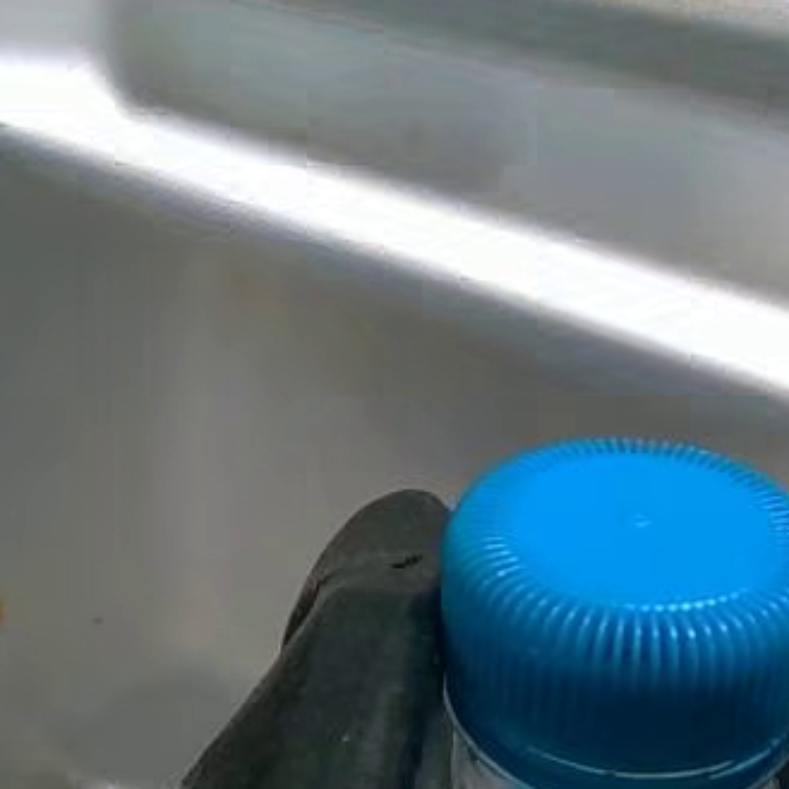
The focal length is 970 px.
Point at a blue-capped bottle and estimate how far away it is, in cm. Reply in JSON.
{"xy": [636, 588], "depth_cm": 6.7}
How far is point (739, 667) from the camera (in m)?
0.07
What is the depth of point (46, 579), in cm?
30.9
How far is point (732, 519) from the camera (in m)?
0.08
